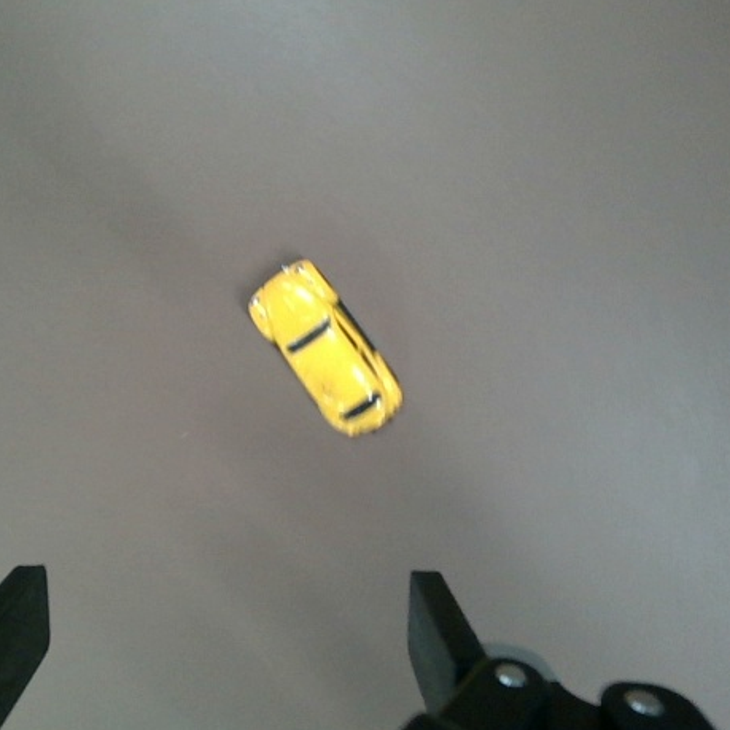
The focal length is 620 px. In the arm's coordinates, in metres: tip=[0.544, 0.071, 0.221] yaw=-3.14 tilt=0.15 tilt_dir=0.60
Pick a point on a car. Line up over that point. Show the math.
Car: at (325, 347)
Where the gripper would land: (297, 385)
Offset right in the picture ≈ 0.018 m
Offset up in the picture ≈ 0.030 m
Picture right, in the arm's axes = (cos(yaw), sin(yaw)) = (cos(-3.14), sin(-3.14)) = (-1.000, -0.002)
Picture up, in the arm's axes = (-sin(yaw), cos(yaw)) = (0.002, -1.000)
Move = offset right × picture right + offset up × picture up = 0.018 × (-1.000, -0.002) + 0.030 × (0.002, -1.000) = (-0.018, -0.030) m
New position = tip + move = (0.544, 0.071) + (-0.018, -0.030) = (0.526, 0.041) m
Distance to move = √((-0.018)² + (-0.030)²) = 0.035 m
Lined up before moving (within 0.02 m)? 0.035 ≥ 0.02, so no
